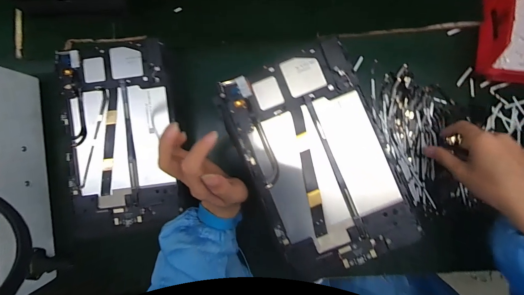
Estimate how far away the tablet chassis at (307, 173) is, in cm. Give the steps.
Edge pixels: (274, 62), (362, 264)
Physical span ~ 24.4 cm
Apparent span = sqrt((362 - 274)**2 + (264 - 62)**2) = 220 px
Focal length ~ 280 px
Distance from the camera = focal length * physical span / apparent span = 280 * 24.4 / 220 = 31.1 cm
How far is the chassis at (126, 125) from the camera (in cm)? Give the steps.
Edge pixels: (109, 39), (140, 228)
Physical span ~ 25.6 cm
Apparent span = sqrt((140 - 109)**2 + (228 - 39)**2) = 192 px
Distance from the camera = focal length * physical span / apparent span = 280 * 25.6 / 192 = 37.3 cm
